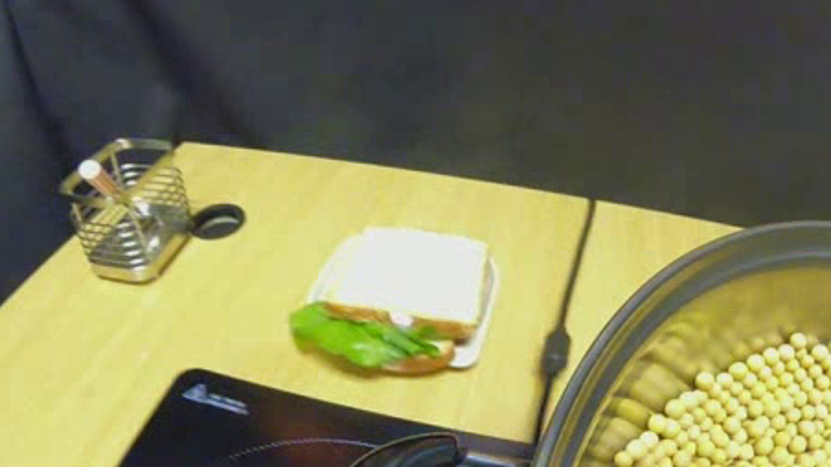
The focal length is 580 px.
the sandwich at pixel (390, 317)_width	11.8 centimeters
